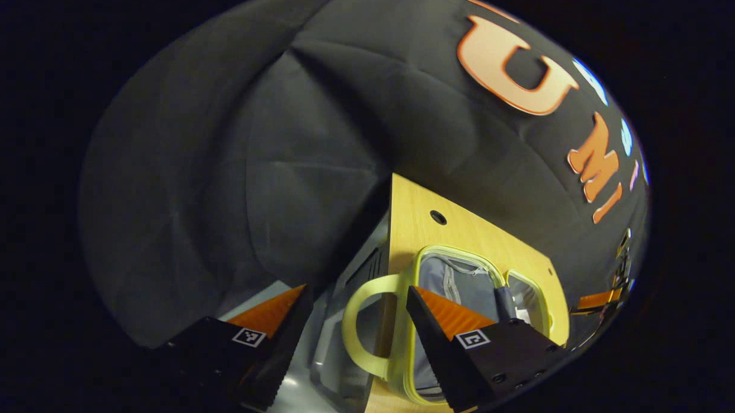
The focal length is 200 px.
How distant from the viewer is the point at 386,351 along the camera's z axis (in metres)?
0.155

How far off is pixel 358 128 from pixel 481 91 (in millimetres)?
350

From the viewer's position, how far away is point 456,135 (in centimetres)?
44.0

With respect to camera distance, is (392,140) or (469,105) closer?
(469,105)

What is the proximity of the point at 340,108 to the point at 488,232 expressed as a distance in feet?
2.092

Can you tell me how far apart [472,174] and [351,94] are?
428 millimetres

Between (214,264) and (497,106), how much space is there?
38.50 inches

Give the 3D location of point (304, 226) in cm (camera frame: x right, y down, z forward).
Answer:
(-23.2, 8.5, 68.0)

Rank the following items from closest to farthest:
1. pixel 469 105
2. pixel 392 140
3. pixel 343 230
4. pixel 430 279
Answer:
pixel 430 279 < pixel 469 105 < pixel 392 140 < pixel 343 230

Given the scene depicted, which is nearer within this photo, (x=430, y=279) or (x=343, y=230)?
(x=430, y=279)

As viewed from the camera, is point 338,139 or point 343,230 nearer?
point 338,139

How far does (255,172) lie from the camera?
1.523 feet

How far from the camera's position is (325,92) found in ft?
1.283

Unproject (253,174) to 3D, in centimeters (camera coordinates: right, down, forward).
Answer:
(-31.8, -10.5, 46.6)

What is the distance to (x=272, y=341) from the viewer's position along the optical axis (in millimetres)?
62

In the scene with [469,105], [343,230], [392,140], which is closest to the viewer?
[469,105]

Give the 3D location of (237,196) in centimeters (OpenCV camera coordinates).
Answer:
(-37.4, -3.5, 46.1)

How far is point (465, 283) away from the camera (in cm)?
27.1

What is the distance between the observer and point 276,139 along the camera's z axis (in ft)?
1.430

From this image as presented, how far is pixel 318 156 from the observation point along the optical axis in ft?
1.681

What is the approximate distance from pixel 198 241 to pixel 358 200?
1.797 feet

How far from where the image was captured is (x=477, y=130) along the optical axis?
1.343 ft

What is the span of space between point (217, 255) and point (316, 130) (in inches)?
21.07
